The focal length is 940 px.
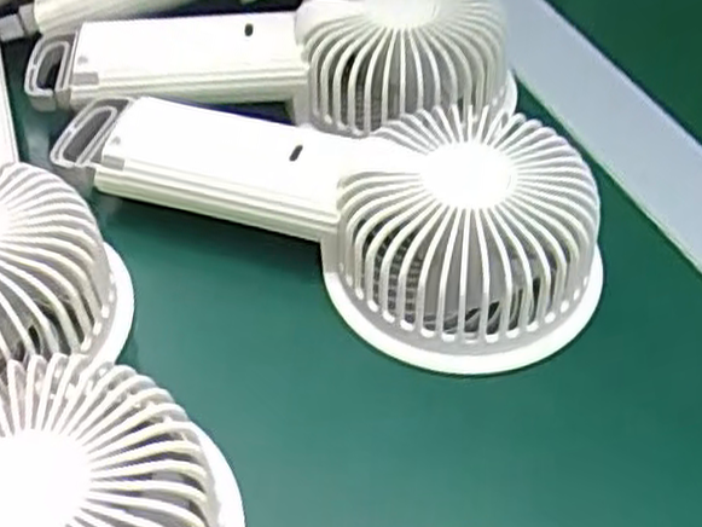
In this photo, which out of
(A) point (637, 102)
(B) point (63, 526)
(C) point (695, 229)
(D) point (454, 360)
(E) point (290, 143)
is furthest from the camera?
(C) point (695, 229)

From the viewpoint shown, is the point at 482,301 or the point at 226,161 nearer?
the point at 482,301

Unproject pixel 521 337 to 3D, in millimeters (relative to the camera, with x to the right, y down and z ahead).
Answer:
(51, 22, 284)

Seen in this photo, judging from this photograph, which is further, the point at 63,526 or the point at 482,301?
the point at 482,301

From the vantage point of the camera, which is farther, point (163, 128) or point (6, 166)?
point (163, 128)

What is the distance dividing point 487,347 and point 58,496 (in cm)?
13.1

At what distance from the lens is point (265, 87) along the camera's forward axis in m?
0.341

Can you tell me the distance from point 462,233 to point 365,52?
0.113m

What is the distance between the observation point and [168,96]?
1.051ft

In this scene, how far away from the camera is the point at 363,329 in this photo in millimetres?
287

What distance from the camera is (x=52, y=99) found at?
0.331m

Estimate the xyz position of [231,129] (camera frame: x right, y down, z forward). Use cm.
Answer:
(-4.1, -4.6, 32.1)

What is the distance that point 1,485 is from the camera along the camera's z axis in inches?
8.28

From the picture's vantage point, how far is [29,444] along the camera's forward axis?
0.217 m

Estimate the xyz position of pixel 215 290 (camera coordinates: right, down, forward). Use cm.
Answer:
(-4.7, 0.9, 32.4)

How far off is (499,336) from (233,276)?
93mm

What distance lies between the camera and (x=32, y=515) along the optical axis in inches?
8.13

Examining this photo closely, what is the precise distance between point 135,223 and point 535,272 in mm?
135

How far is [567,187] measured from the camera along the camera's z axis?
0.283m

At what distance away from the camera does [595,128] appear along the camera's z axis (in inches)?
34.38

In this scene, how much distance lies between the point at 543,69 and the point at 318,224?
1.519 ft

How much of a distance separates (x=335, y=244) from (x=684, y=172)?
0.775 metres

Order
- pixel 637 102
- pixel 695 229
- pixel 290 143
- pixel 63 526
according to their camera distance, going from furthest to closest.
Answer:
pixel 695 229 > pixel 637 102 > pixel 290 143 > pixel 63 526
